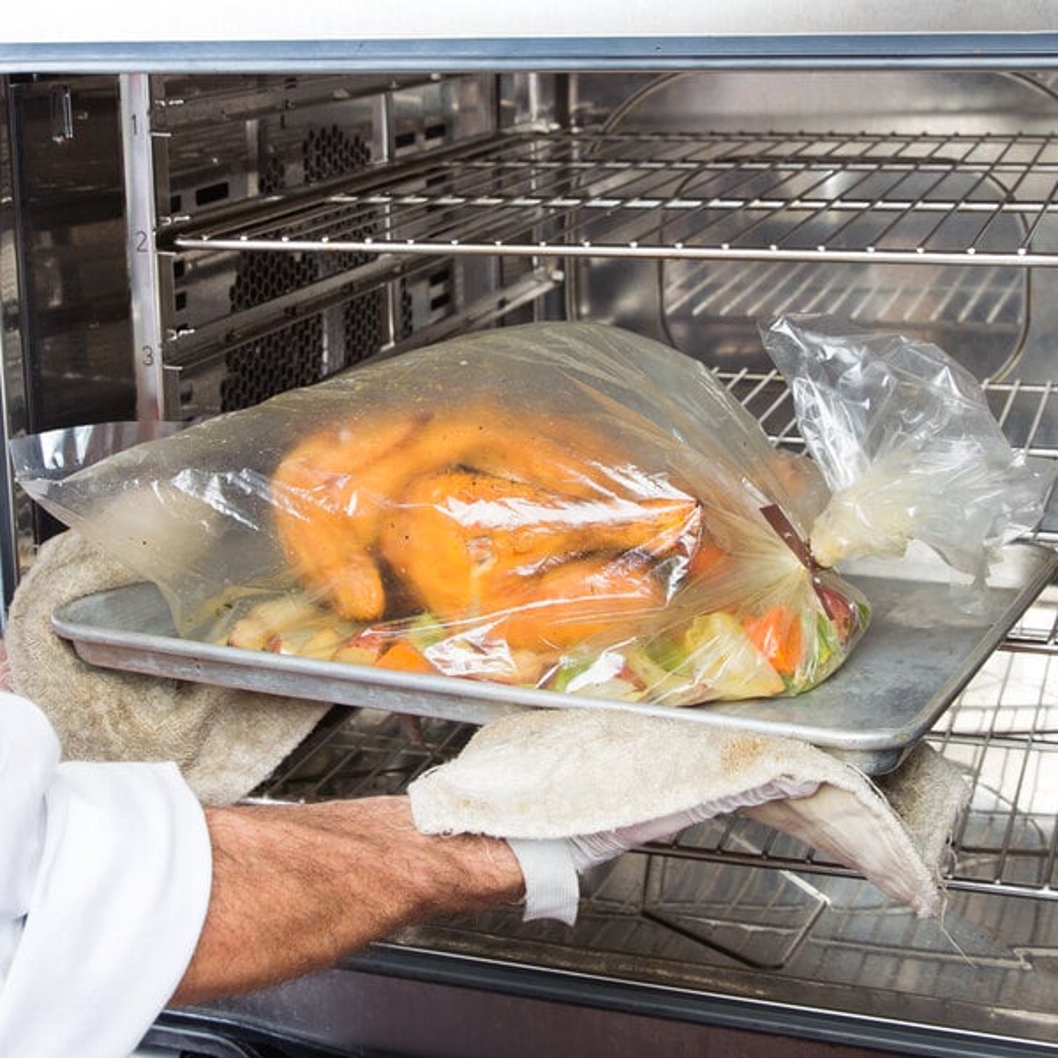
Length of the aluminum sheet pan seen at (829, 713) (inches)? close to 17.2 inches
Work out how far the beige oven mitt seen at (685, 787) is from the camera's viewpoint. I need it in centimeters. I'd estimate 115.4 centimeters.
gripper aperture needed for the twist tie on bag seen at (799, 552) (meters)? I'd put it at 0.008 meters.
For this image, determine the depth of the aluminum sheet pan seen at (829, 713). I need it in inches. Close to 46.7 inches.
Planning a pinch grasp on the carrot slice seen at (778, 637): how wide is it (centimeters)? Probably around 3.1 centimeters.
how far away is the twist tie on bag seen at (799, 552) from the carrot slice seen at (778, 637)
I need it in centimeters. They're about 6.2 centimeters apart.
